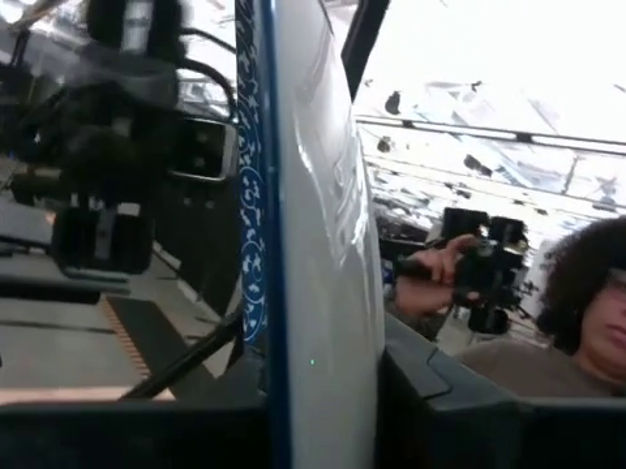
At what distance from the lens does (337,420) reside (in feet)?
0.235

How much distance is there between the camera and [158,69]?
0.897 feet

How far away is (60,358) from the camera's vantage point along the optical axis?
7.029ft

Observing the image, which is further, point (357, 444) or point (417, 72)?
point (417, 72)

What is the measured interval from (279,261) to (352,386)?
2.7 cm

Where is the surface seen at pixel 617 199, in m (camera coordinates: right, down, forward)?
(2.530, -0.287, 3.619)

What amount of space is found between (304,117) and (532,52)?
449.4 centimetres

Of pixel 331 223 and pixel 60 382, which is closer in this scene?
pixel 331 223

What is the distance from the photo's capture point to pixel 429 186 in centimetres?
440.8

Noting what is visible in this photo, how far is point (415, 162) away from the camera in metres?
4.469

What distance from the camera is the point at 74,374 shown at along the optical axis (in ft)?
6.799

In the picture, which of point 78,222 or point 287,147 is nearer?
point 287,147

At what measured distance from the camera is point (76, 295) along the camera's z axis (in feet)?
2.900

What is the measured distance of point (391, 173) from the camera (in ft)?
15.080

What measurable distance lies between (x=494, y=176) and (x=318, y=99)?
4.409 metres

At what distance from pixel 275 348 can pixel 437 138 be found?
456.2 cm

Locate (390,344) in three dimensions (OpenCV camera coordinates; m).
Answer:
(0.015, 0.022, 0.084)
